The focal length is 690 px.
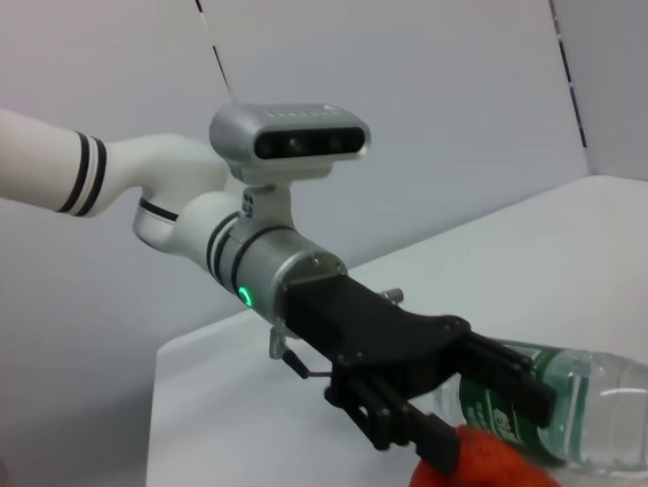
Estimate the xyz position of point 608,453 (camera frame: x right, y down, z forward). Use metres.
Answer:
(0.142, 0.105, 0.345)

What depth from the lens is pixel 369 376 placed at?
1.072 ft

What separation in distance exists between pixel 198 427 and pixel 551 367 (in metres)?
0.324

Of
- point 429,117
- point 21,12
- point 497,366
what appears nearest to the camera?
point 497,366

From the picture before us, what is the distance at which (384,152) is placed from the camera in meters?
0.862

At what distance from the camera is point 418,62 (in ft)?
2.775

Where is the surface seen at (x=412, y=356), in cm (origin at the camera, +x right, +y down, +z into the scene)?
(4.3, 5.5, 33.4)

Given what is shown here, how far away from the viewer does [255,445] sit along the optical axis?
20.53 inches

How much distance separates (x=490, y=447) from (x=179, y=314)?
600mm

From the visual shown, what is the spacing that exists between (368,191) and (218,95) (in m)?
0.215

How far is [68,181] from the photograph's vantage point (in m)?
0.490

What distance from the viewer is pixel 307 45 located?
81.9cm

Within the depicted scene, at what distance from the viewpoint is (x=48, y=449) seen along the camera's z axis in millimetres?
853

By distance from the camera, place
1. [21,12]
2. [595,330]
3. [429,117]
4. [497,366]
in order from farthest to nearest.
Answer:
[429,117]
[21,12]
[595,330]
[497,366]

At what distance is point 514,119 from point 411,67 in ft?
0.497

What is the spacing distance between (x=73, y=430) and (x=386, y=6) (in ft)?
2.074

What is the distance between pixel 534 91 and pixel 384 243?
0.882 feet

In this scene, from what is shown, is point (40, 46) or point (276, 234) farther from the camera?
point (40, 46)

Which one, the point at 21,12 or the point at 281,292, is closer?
the point at 281,292

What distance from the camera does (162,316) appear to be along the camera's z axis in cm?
84.1

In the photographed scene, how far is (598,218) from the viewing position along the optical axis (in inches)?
29.36

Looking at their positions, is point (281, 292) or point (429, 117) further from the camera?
point (429, 117)

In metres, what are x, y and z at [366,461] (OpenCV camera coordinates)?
(0.028, 0.142, 0.451)
